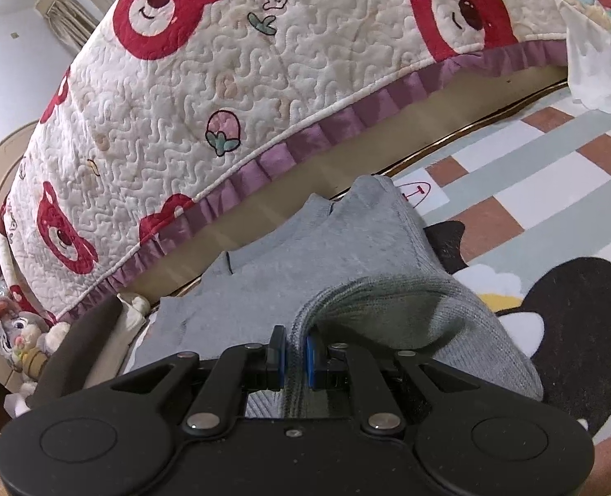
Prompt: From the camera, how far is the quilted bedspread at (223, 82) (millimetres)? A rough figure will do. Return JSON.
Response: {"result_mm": 400}

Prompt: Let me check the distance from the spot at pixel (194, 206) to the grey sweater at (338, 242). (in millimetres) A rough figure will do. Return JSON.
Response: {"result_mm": 297}

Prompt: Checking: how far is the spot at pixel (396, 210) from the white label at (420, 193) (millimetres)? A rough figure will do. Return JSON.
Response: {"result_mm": 82}

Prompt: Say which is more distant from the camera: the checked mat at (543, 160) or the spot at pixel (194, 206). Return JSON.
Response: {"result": "spot at pixel (194, 206)"}

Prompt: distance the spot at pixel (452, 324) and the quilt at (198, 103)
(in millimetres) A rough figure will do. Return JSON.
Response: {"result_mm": 448}

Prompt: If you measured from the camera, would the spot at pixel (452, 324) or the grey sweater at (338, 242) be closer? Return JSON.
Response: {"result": "spot at pixel (452, 324)"}

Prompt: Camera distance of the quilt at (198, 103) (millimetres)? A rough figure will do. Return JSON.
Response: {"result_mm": 415}

